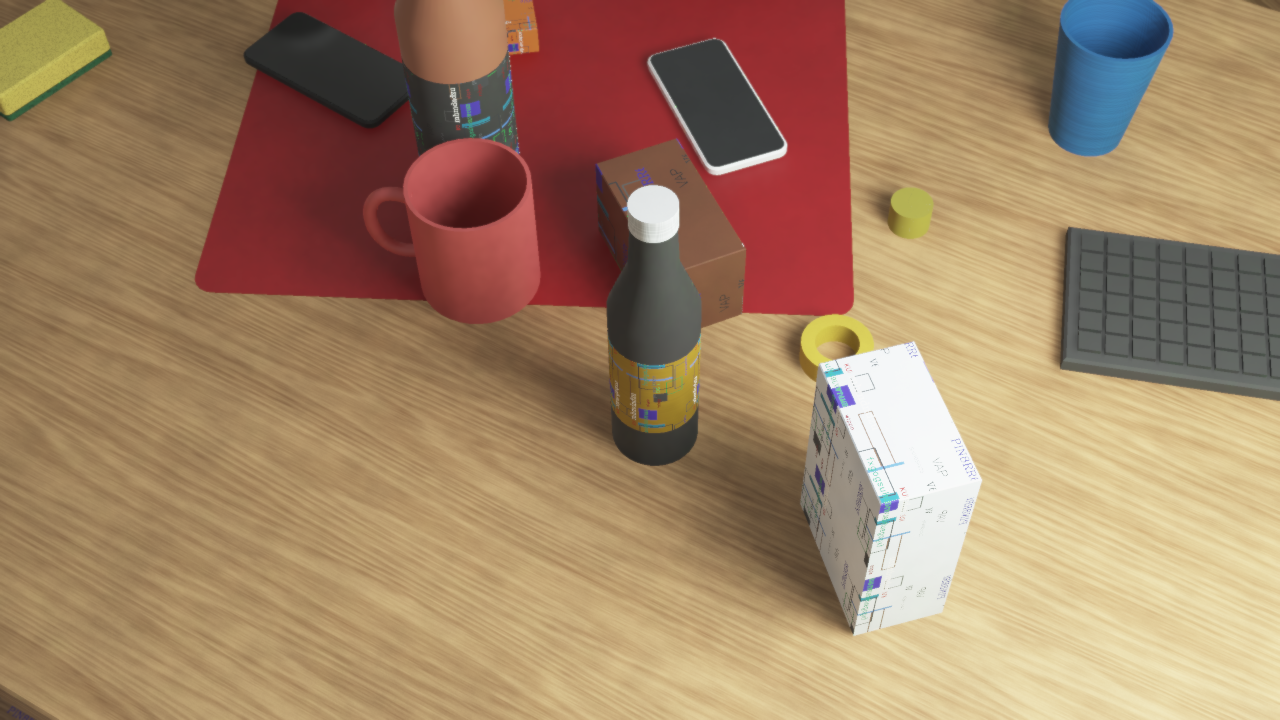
farther one between the cylinder @ 910,213 and the bottle @ 654,337 = cylinder
distance camera to the box @ 886,487 (cm) = 87.3
deeper of the spot at pixel 1243,420 and the spot at pixel 523,44 = spot at pixel 523,44
the spot at pixel 414,241 camera range (cm) = 111.3
the spot at pixel 414,241 / the bottle @ 654,337 distance (cm) = 24.0
camera-to-mug @ 467,258 distance (cm) = 108.9
estimated depth of the spot at pixel 1122,77 (cm) = 116.3
depth at the spot at pixel 433,101 (cm) = 110.2
